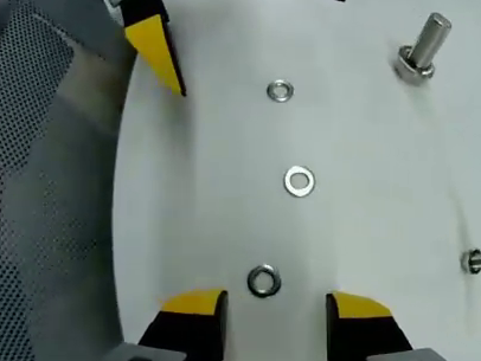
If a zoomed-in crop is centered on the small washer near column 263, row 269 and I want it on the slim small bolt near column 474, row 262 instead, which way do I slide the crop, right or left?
Right
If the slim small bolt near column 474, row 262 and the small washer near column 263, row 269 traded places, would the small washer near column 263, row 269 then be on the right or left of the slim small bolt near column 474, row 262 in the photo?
Right
